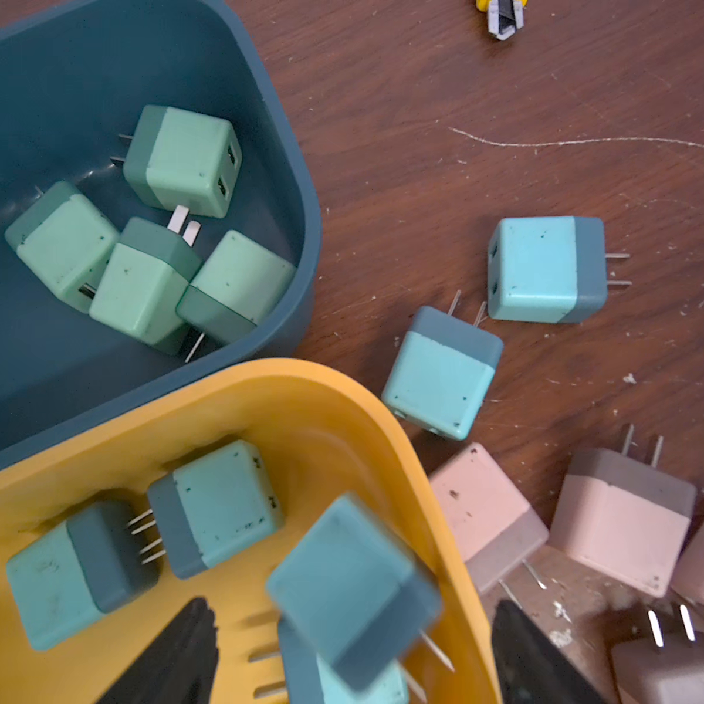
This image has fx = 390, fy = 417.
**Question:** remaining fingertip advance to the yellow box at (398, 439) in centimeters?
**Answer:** 4

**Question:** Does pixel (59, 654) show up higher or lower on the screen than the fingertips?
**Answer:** Lower.

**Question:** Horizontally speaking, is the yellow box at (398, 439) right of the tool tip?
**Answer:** Yes.

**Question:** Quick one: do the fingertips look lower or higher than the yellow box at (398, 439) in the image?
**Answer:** Lower.

